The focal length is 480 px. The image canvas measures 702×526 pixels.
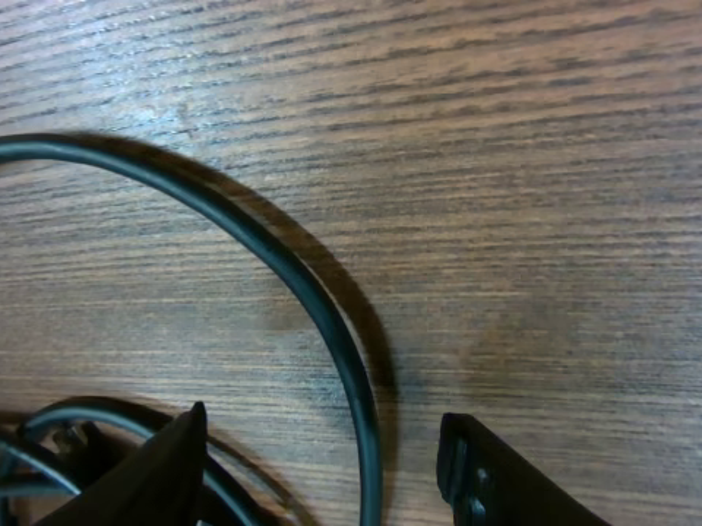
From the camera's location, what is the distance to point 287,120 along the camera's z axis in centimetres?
9.3

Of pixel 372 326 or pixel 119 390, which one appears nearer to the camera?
pixel 372 326

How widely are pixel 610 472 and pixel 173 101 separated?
124 mm

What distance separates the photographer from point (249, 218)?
0.100 metres

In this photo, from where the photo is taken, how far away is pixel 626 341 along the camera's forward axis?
9.5cm

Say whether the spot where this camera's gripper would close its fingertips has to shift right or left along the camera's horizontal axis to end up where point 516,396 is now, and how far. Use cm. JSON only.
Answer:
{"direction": "right", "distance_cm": 4.1}

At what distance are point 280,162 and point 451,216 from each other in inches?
1.42

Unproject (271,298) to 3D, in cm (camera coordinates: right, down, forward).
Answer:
(-1.8, 0.8, 10.9)

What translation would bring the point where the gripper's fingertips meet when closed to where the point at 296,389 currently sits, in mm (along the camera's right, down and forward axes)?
(-9, -3, 22)

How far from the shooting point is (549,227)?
9.1cm

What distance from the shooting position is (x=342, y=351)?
10.4 cm

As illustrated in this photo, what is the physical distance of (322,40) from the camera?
0.087 meters

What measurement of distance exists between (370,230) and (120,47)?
0.064 meters

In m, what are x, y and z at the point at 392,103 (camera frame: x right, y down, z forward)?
(0.008, -0.030, 0.088)

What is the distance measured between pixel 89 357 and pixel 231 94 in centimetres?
8.4

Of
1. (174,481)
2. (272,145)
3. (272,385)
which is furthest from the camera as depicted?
(272,385)

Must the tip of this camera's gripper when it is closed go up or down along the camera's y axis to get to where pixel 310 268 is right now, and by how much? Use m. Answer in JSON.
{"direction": "up", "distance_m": 0.033}

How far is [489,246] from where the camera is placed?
94 mm

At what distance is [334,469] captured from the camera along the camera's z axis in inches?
4.86

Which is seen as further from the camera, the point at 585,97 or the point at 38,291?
the point at 38,291

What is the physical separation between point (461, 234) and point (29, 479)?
14.5 centimetres

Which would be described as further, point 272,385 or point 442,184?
point 272,385

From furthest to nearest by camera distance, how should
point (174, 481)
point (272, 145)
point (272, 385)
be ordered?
point (272, 385), point (272, 145), point (174, 481)

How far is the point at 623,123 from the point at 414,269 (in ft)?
0.147

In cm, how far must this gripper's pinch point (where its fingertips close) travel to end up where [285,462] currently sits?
3.9

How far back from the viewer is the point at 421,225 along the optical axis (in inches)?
3.76

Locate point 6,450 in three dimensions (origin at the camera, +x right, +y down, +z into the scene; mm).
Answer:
(-104, 57, 137)
